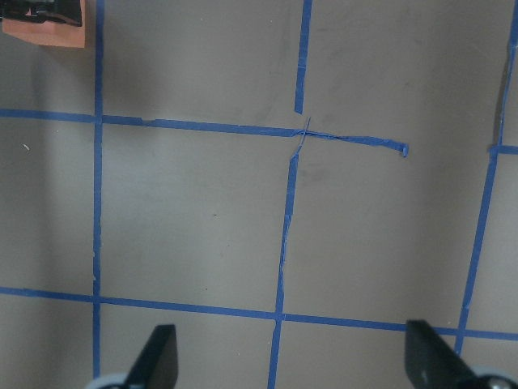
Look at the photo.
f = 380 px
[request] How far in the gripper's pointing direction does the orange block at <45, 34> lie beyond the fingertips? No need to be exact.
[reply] 26 centimetres.
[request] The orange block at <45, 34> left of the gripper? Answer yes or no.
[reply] Yes.
